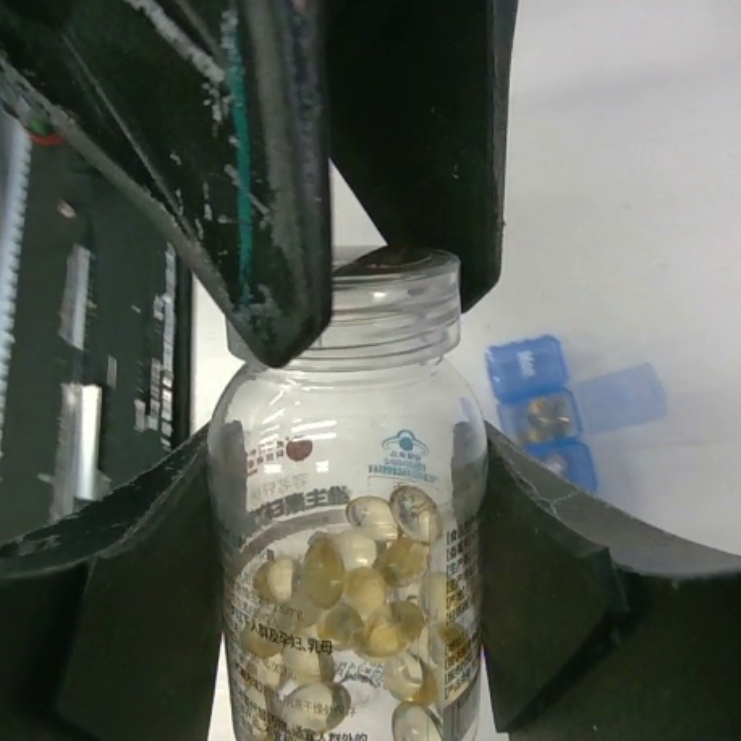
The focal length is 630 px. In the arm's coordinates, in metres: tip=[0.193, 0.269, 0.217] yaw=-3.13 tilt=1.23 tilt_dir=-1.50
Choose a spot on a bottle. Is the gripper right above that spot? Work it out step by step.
Bottle: at (348, 453)
Spot straight below the gripper: (352, 426)
Error right in the picture: about 0.009 m
Error up in the picture: about -0.016 m
Picture right, in the arm's axes = (cos(yaw), sin(yaw)) = (cos(-3.13), sin(-3.13)) = (-1.000, -0.012)
Picture up, in the arm's axes = (-sin(yaw), cos(yaw)) = (0.012, -1.000)
Move = error right * picture right + error up * picture up = 0.009 * (-1.000, -0.012) + (-0.016) * (0.012, -1.000) = (-0.009, 0.016) m
New position = tip + move = (0.193, 0.269) + (-0.009, 0.016) = (0.184, 0.285) m
Distance to move = sqrt((-0.009)^2 + 0.016^2) = 0.018 m
Lined up (within 0.02 m)? 0.018 < 0.02, so yes
